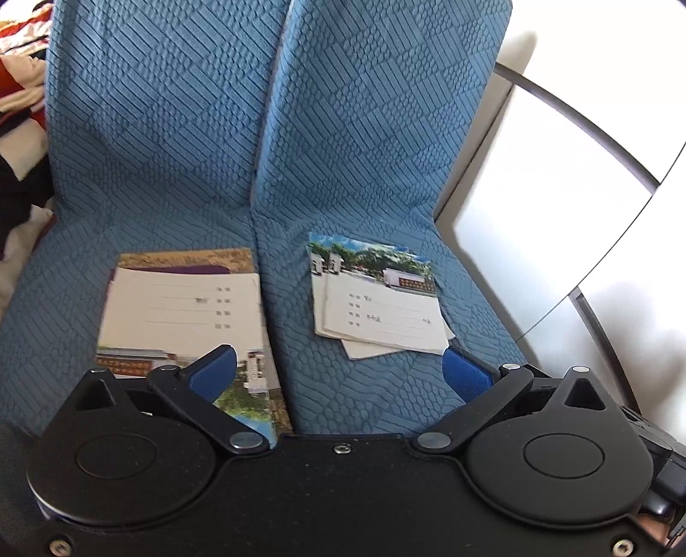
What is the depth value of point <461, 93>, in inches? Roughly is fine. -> 18 in
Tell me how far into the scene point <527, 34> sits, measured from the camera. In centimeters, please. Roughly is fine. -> 44 cm
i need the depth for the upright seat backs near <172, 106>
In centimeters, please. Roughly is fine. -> 35 cm
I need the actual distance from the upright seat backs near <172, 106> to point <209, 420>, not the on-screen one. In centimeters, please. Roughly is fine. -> 44 cm
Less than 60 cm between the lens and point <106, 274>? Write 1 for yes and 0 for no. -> 1
